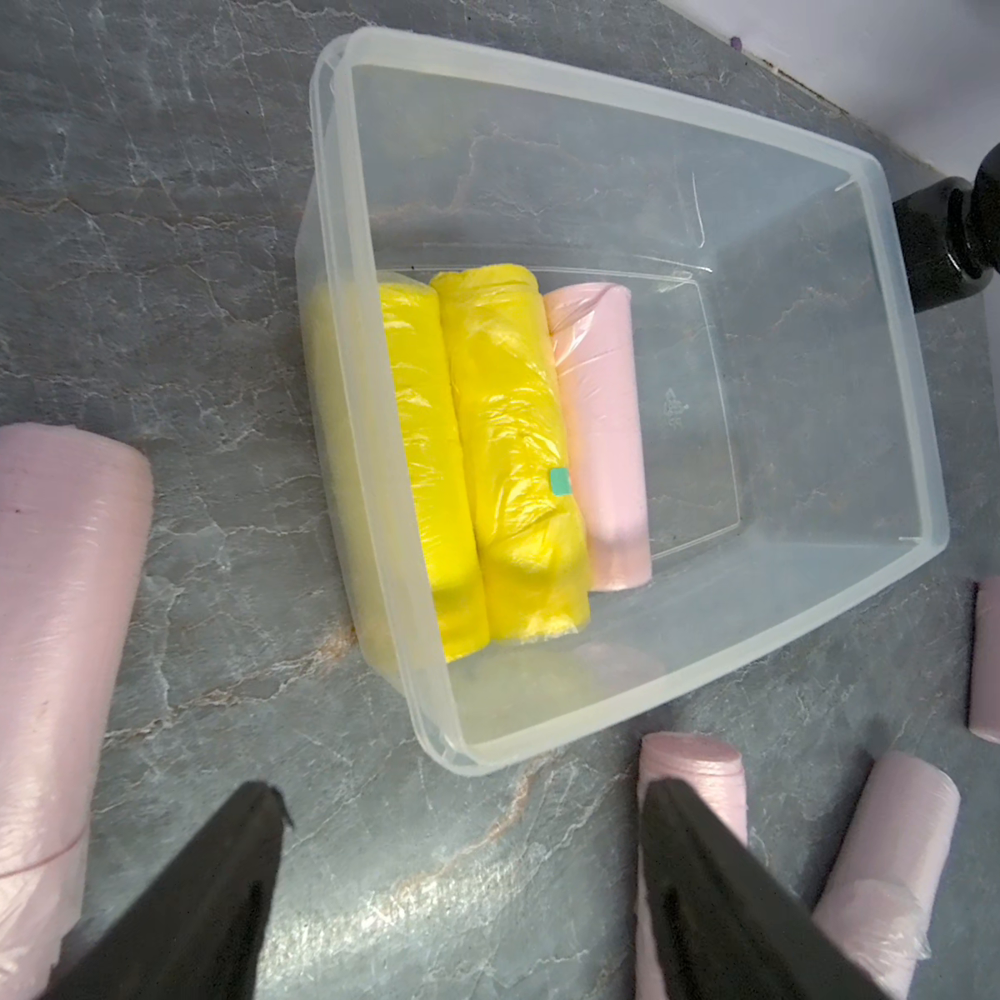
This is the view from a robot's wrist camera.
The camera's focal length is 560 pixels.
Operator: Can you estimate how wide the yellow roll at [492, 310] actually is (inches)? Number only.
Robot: 1.6
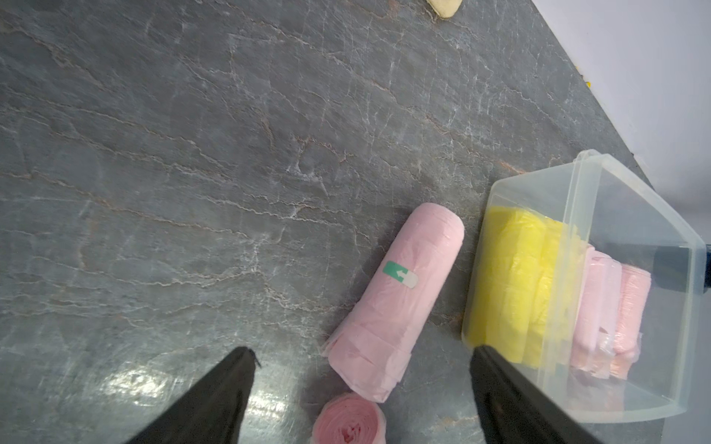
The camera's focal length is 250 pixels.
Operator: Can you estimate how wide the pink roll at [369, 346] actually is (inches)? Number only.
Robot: 1.9
